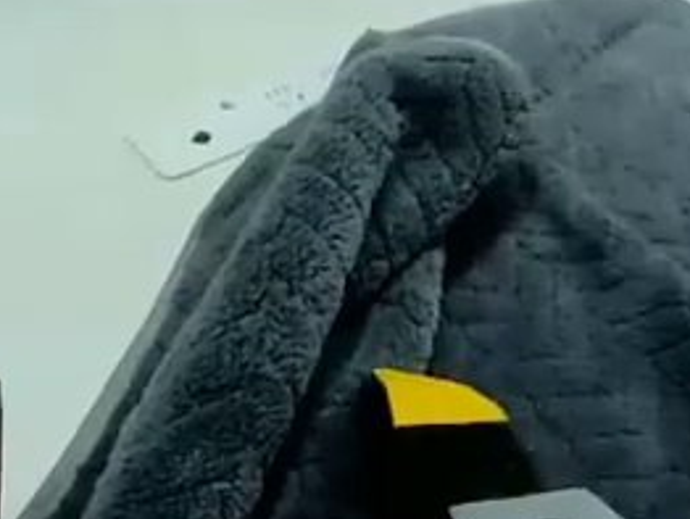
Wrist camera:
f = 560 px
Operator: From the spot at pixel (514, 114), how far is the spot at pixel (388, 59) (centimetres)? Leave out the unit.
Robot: 5
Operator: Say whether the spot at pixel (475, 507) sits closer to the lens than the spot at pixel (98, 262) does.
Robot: Yes
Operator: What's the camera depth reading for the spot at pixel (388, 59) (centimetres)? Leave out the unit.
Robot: 17
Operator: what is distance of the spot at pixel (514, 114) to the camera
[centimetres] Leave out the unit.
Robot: 19
